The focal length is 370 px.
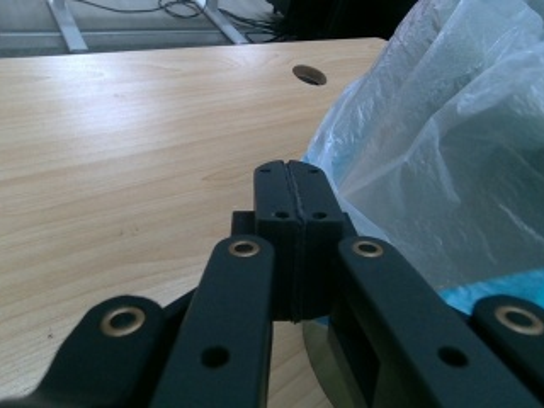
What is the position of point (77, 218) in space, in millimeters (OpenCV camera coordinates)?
(-139, 10, 260)

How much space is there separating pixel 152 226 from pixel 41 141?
0.405 feet

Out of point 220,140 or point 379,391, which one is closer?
point 379,391

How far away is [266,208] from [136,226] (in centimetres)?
20.4

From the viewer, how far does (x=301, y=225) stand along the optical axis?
8.7 centimetres

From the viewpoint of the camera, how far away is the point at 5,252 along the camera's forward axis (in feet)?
0.755

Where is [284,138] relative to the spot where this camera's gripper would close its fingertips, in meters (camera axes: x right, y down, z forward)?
(0.011, -0.064, 0.282)

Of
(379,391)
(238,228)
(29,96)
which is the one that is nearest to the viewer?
(379,391)

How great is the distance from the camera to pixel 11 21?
4.681ft

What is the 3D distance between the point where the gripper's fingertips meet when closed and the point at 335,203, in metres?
0.019

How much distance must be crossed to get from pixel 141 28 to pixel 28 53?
0.523m

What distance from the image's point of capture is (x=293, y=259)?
0.088 m

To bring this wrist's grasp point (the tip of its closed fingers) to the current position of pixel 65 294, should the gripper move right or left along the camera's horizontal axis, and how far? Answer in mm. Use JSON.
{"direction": "left", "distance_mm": 130}

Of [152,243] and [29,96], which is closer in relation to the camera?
[152,243]

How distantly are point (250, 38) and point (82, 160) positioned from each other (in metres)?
1.791

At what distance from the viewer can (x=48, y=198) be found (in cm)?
26.4

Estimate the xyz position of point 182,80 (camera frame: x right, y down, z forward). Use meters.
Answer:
(-0.100, -0.138, 0.409)

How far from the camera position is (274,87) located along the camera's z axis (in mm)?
454

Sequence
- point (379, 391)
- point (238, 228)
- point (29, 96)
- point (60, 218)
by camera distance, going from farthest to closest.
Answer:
point (29, 96) → point (60, 218) → point (238, 228) → point (379, 391)

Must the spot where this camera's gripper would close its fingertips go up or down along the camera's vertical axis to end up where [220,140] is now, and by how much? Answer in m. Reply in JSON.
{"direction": "up", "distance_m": 0.058}

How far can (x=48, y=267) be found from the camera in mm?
231

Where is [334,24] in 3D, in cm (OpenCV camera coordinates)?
(26.2, -76.1, 156.6)

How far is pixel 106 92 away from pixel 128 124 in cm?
5.2

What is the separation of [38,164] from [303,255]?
274 mm

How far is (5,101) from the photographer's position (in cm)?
31.6

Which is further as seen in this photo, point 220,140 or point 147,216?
point 220,140

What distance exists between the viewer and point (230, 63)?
0.462m
